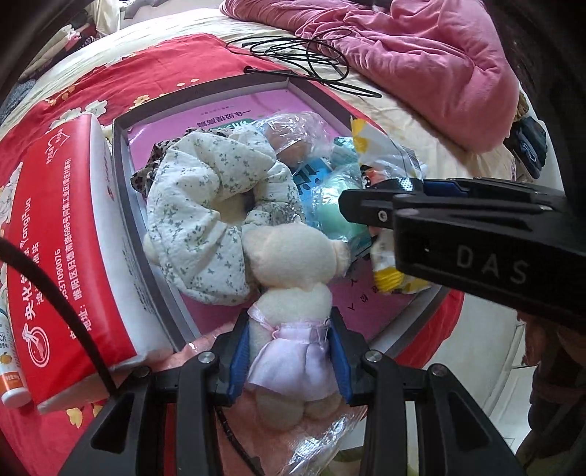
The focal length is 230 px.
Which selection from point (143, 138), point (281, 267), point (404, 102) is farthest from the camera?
point (404, 102)

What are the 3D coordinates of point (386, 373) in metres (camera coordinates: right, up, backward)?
(0.032, -0.040, -0.064)

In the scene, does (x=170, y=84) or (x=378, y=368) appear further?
(x=170, y=84)

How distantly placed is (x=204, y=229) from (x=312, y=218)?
0.256 feet

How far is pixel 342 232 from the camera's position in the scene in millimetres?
135

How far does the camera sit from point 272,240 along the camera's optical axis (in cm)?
10.2

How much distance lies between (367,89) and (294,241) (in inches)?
15.81

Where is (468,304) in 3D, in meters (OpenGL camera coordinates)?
(0.836, -0.227, -0.796)

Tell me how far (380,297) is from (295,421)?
4.44 inches

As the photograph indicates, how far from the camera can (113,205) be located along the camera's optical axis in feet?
0.333

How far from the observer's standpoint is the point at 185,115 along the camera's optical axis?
0.189 m

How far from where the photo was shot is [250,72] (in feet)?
0.773

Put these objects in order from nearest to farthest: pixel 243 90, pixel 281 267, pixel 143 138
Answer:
pixel 281 267 < pixel 143 138 < pixel 243 90

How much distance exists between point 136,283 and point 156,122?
19.1 centimetres

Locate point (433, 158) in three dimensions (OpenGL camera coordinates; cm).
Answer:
(21.4, 14.6, -26.5)

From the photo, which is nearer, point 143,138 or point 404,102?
point 143,138

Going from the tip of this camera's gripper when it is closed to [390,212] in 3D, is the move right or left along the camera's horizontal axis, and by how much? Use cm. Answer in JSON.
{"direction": "right", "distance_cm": 4.4}

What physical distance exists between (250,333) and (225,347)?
0.052 feet

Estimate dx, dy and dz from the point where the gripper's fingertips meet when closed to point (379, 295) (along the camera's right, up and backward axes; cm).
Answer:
(6.7, 0.5, -3.0)

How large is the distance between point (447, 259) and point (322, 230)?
100 millimetres

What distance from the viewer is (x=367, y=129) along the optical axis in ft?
0.354

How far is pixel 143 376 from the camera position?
61 mm

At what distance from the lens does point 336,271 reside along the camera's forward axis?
0.361 feet

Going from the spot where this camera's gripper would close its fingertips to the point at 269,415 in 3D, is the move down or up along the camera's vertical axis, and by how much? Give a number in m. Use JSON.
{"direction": "down", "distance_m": 0.032}

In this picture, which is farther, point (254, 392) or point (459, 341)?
point (459, 341)

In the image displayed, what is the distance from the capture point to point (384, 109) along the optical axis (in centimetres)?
29.0

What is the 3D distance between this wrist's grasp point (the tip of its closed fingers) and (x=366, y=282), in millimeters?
67
